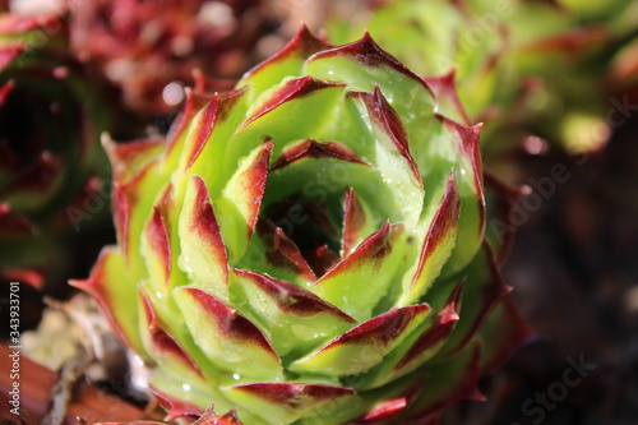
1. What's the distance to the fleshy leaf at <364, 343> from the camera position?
13.3 cm
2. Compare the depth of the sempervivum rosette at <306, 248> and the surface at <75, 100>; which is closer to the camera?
the sempervivum rosette at <306, 248>
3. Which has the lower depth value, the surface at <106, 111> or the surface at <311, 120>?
the surface at <311, 120>
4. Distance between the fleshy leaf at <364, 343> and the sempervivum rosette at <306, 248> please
1.8 cm
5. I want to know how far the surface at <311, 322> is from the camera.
13.3 cm
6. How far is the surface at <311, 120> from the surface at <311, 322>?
2.5 cm
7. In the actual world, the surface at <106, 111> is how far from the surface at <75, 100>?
0.7 cm
